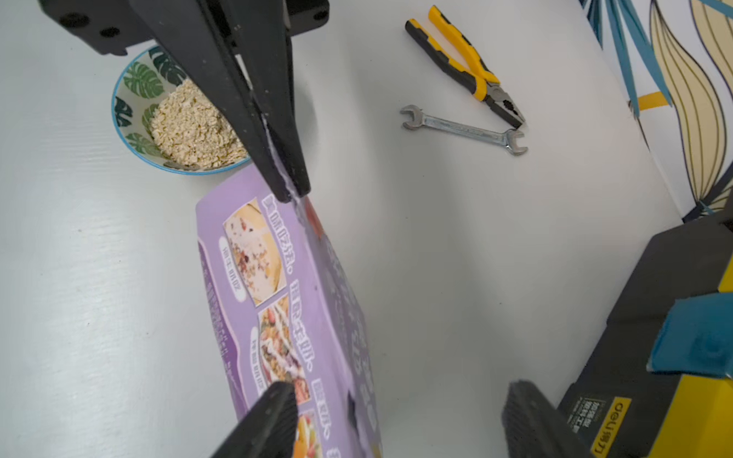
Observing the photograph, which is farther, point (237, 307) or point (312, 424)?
point (237, 307)

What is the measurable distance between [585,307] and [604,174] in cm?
16.0

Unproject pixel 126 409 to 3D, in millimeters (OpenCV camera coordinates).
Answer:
(-169, 118, 295)

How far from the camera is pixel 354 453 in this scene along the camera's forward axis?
0.14 metres

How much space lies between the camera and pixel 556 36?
18.43 inches

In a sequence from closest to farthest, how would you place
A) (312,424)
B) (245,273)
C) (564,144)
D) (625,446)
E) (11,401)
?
(312,424)
(245,273)
(625,446)
(11,401)
(564,144)

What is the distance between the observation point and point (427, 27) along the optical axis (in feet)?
1.42

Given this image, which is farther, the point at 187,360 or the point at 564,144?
the point at 564,144

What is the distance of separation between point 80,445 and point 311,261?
24.6 cm

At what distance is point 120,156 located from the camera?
0.34 meters

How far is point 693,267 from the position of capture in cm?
29.1

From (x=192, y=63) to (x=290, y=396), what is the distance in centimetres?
10.0

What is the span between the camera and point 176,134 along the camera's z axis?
31.0 centimetres

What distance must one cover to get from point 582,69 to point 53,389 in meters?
0.62

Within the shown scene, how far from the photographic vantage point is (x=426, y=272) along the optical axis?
13.91 inches

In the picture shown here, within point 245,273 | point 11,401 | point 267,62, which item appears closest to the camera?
point 267,62

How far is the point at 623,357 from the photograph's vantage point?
1.003 ft

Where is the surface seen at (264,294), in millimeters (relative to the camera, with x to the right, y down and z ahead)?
(-46, 27, 181)

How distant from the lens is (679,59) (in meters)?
0.40

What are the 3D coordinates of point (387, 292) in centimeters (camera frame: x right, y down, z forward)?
(2.1, 5.2, 34.3)

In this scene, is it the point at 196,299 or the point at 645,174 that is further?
the point at 645,174

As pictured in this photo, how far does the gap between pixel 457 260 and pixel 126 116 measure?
30.3cm

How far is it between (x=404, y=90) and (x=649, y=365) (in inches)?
12.59
